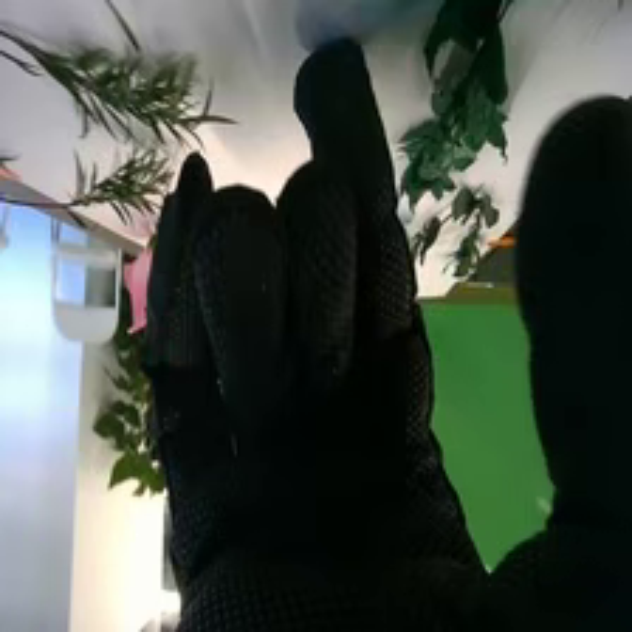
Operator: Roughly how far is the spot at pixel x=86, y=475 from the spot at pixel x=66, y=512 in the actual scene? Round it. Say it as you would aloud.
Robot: nineteen centimetres
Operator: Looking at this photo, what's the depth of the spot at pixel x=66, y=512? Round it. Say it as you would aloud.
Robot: two hundred forty-nine centimetres
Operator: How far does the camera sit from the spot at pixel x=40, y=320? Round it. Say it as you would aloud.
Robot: two hundred fifty-nine centimetres
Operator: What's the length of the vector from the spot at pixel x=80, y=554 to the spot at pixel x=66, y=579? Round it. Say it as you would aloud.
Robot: twelve centimetres
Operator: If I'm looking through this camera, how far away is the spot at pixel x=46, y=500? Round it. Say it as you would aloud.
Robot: two hundred fifty centimetres
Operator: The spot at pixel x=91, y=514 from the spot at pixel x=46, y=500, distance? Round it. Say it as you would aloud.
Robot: thirty-two centimetres
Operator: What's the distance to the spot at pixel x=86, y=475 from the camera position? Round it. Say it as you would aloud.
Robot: two hundred fifty-seven centimetres
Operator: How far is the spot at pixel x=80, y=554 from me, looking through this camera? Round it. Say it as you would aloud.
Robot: two hundred fifty-two centimetres
